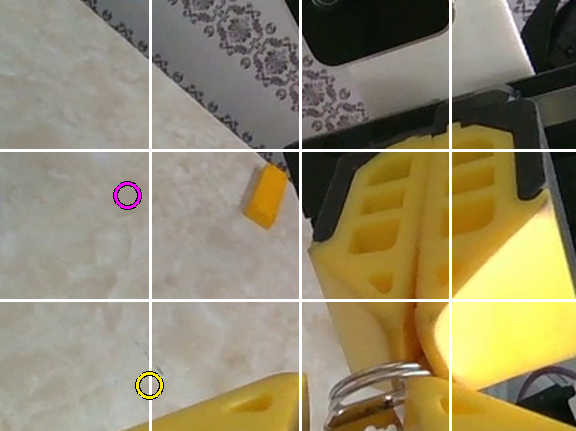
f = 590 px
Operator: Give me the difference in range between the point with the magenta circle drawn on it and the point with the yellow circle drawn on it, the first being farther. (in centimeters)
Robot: 10.8 centimetres
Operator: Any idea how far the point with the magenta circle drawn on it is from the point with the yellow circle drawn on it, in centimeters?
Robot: 17.8 centimetres
